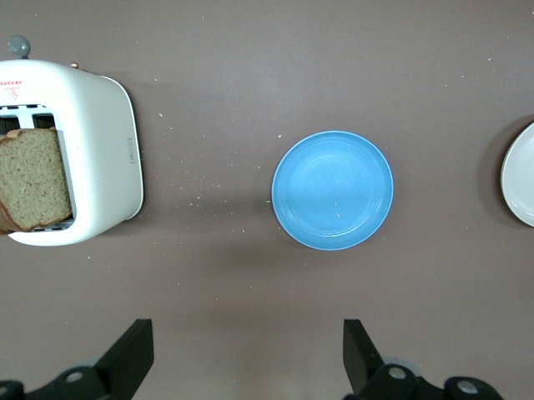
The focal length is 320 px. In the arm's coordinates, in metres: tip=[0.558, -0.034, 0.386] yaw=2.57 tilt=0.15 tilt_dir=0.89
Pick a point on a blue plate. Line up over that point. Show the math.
Blue plate: at (332, 182)
Going straight down, the gripper lands at: (267, 185)
Error right in the image ≈ 0.109 m
Error up in the image ≈ 0.004 m
Image right, in the arm's axes = (cos(yaw), sin(yaw)) = (cos(2.57), sin(2.57)) = (-0.841, 0.541)
Image up, in the arm's axes = (-sin(yaw), cos(yaw)) = (-0.541, -0.841)
Move = error right × image right + error up × image up = 0.109 × (-0.841, 0.541) + 0.004 × (-0.541, -0.841) = (-0.094, 0.056) m
Target = tip + move = (0.558, -0.034) + (-0.094, 0.056) = (0.464, 0.022) m
Distance to move = √((-0.094)² + 0.056²) = 0.109 m
Lined up to begin with (within 0.02 m)? 0.109 ≥ 0.02, so no
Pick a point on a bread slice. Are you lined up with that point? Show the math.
Bread slice: at (34, 191)
Going straight down, the gripper lands at: (267, 185)
Error right in the image ≈ -0.250 m
Error up in the image ≈ 0.033 m
Image right, in the arm's axes = (cos(yaw), sin(yaw)) = (cos(2.57), sin(2.57)) = (-0.841, 0.541)
Image up, in the arm's axes = (-sin(yaw), cos(yaw)) = (-0.541, -0.841)
Move = error right × image right + error up × image up = -0.250 × (-0.841, 0.541) + 0.033 × (-0.541, -0.841) = (0.192, -0.163) m
Target = tip + move = (0.558, -0.034) + (0.192, -0.163) = (0.750, -0.197) m
Distance to move = √(0.192² + (-0.163)²) = 0.252 m
Lined up (within 0.02 m)? 0.252 ≥ 0.02, so no
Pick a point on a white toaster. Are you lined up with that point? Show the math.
White toaster: at (43, 93)
Going straight down, the gripper lands at: (267, 185)
Error right in the image ≈ -0.246 m
Error up in the image ≈ 0.138 m
Image right, in the arm's axes = (cos(yaw), sin(yaw)) = (cos(2.57), sin(2.57)) = (-0.841, 0.541)
Image up, in the arm's axes = (-sin(yaw), cos(yaw)) = (-0.541, -0.841)
Move = error right × image right + error up × image up = -0.246 × (-0.841, 0.541) + 0.138 × (-0.541, -0.841) = (0.132, -0.249) m
Target = tip + move = (0.558, -0.034) + (0.132, -0.249) = (0.690, -0.283) m
Distance to move = √(0.132² + (-0.249)²) = 0.282 m
Lined up (within 0.02 m)? 0.282 ≥ 0.02, so no
